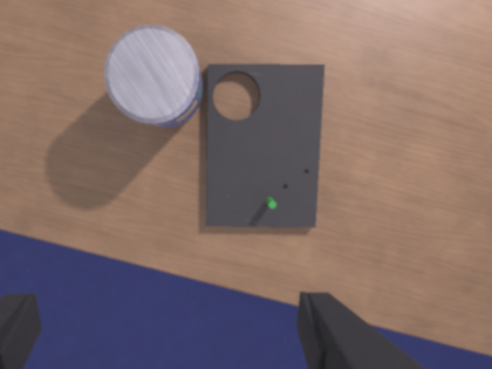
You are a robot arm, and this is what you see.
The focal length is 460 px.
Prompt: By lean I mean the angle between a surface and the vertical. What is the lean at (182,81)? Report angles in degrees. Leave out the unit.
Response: 90

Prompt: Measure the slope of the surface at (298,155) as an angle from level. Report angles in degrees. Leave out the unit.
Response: 0

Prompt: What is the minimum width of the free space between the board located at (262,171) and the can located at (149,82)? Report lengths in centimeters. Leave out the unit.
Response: 0.4

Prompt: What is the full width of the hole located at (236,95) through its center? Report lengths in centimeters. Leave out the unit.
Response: 4.6

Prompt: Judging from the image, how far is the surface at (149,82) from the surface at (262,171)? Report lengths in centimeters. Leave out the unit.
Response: 15.7

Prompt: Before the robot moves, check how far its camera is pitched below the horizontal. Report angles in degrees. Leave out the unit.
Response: 84

